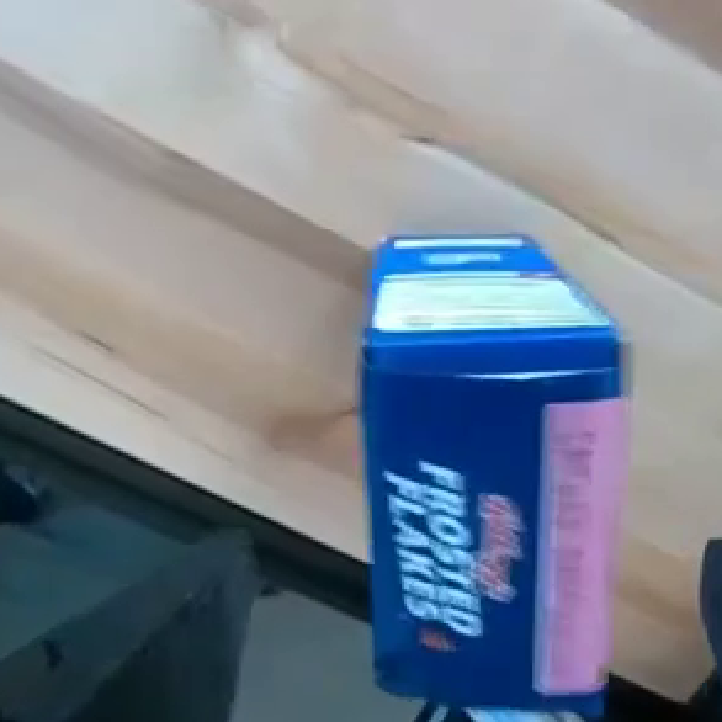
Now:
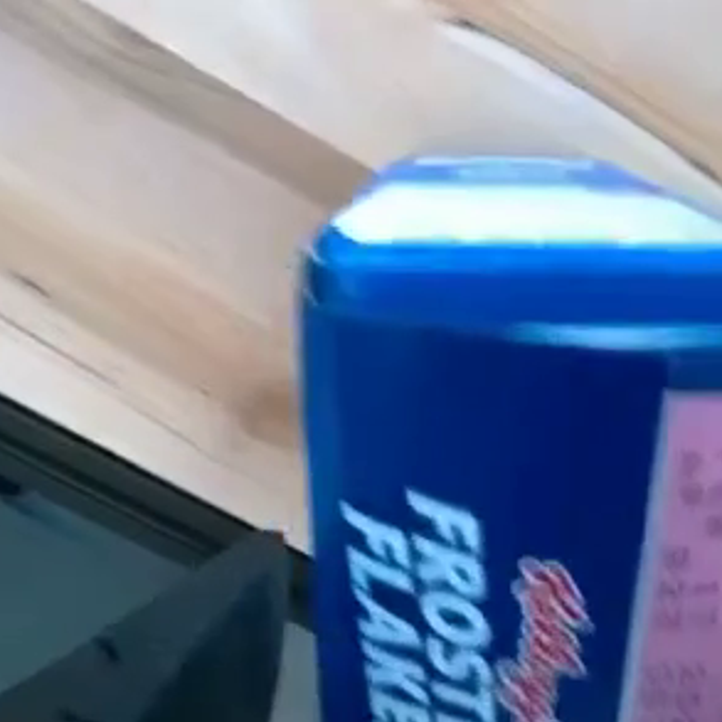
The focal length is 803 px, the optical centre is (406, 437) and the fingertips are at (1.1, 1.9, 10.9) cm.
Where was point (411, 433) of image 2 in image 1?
[421, 428]
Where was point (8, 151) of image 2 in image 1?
[82, 244]
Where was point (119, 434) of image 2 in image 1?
[170, 455]
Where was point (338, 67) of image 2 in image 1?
[331, 172]
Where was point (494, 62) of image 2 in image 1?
[448, 166]
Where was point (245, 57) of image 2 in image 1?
[262, 169]
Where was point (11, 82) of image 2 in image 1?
[84, 193]
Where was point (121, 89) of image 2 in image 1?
[167, 194]
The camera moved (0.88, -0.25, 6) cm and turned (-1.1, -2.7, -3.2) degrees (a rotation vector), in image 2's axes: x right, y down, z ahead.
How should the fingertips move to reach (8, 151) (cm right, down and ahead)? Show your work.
Match in image 1: (82, 244)
Lens distortion: small
Corrected for the turn = (82, 244) rotated by (1.1, 2.7, 3.2) degrees = (135, 215)
Shift in x = 135 − 8 = 127 px
Pixels from centre = 135 − 406 = -271 px
Depth = (focal length × move right − pixels from centre × move ahead) / shift = (803 × 0.88 − (-271) × 6) / 127 = (706.64 − (-1626)) / 127 = 2332.64 / 127 = 18.4 cm
Right of the camera = (x − centre x) × depth / focal length = (8 − 406) × 18.4 / 803 = -9.1 cm
Down from the camera = (y − centre y) × depth / focal length = (151 − 437) × 18.4 / 803 = -6.6 cm
Offset = (right, down, depth) − fingertips = (-9.1, -6.6, 18.4) − (1.1, 1.9, 10.9) = (-10.2, -8.5, 7.5) cm
Between the fingers? no
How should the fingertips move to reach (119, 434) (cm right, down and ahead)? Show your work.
Match in image 1: (170, 455)
Lens distortion: small
Corrected for the turn = (170, 455) rotated by (1.1, 2.7, 3.2) degrees = (210, 427)
Shift in x = 210 − 119 = 91 px
Pixels from centre = 210 − 406 = -196 px
Depth = (focal length × move right − pixels from centre × move ahead) / shift = (803 × 0.88 − (-196) × 6) / 91 = (706.64 − (-1176)) / 91 = 1882.64 / 91 = 20.7 cm
Right of the camera = (x − centre x) × depth / focal length = (119 − 406) × 20.7 / 803 = -7.4 cm
Down from the camera = (y − centre y) × depth / focal length = (434 − 437) × 20.7 / 803 = -0.1 cm
Offset = (right, down, depth) − fingertips = (-7.4, -0.1, 20.7) − (1.1, 1.9, 10.9) = (-8.5, -2.0, 9.8) cm
Between the fingers? no
